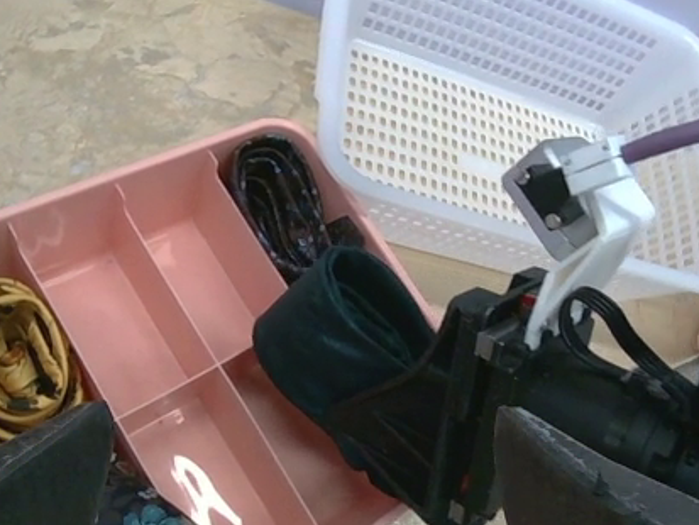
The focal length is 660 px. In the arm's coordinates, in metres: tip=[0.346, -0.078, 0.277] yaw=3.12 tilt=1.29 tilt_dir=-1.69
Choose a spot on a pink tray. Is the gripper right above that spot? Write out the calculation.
Pink tray: at (144, 258)
Going straight down, the gripper lands at: (192, 516)
Offset right in the picture ≈ -0.034 m
Offset up in the picture ≈ 0.144 m
Picture right, in the arm's axes = (cos(yaw), sin(yaw)) = (cos(3.12), sin(3.12)) = (-1.000, 0.022)
Picture up, in the arm's axes = (-sin(yaw), cos(yaw)) = (-0.022, -1.000)
Move = offset right × picture right + offset up × picture up = -0.034 × (-1.000, 0.022) + 0.144 × (-0.022, -1.000) = (0.031, -0.145) m
New position = tip + move = (0.346, -0.078) + (0.031, -0.145) = (0.377, -0.223) m
Length of the move = √(0.031² + (-0.145)²) = 0.148 m
Lined up (within 0.02 m)? 0.148 ≥ 0.02, so no
